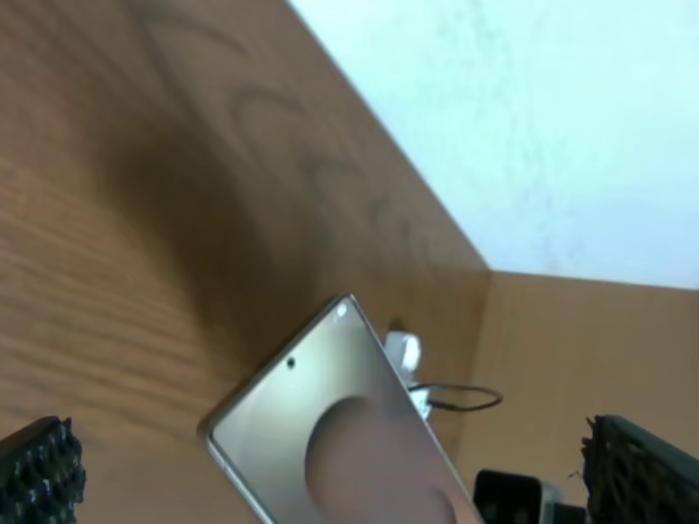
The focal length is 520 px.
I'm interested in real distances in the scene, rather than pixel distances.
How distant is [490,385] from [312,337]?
2.896 feet

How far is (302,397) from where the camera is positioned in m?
0.174

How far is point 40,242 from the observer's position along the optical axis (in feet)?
0.847

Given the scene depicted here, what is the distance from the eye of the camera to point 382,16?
1.352ft

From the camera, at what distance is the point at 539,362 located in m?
0.963

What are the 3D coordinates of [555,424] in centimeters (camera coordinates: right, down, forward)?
(36.0, 28.6, 91.4)

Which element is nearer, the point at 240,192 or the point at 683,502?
the point at 683,502

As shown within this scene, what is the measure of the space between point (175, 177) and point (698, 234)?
668 millimetres

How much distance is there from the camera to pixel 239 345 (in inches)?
15.85

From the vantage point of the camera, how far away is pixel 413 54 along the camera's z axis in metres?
0.450

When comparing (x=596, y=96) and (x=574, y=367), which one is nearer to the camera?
(x=596, y=96)

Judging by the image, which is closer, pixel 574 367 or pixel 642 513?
pixel 642 513

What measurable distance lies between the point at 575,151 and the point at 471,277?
420 millimetres

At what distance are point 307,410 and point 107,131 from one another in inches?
8.12

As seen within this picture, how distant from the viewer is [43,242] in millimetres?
260

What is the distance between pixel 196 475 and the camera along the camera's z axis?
0.377 m

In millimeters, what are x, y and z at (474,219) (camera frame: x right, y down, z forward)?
(192, -65, 810)

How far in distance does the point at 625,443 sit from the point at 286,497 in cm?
11.6

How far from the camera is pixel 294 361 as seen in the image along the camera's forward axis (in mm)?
174

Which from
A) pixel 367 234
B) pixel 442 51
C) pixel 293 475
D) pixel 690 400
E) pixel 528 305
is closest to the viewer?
pixel 293 475

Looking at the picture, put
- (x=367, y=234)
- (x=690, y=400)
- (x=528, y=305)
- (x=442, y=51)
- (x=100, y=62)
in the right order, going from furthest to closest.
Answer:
(x=528, y=305)
(x=690, y=400)
(x=367, y=234)
(x=442, y=51)
(x=100, y=62)

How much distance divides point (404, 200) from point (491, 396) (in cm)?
50.8

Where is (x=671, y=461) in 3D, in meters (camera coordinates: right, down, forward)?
(0.043, 0.027, 0.070)
